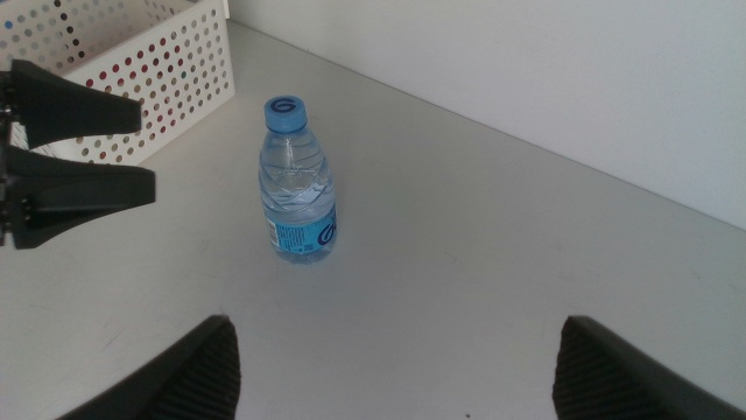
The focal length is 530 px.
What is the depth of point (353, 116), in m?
0.701
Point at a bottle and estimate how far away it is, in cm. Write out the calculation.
Pixel: (296, 184)
Opposite edges: (260, 185), (330, 173)
Size in pixels = sqrt((330 - 260)^2 + (185 - 173)^2) = 71 px
Physical size: about 6.2 cm
Distance = focal length * physical size / size in pixels = 530 * 6.2 / 71 = 46.3 cm
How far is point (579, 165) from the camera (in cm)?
63.9
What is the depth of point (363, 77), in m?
0.766
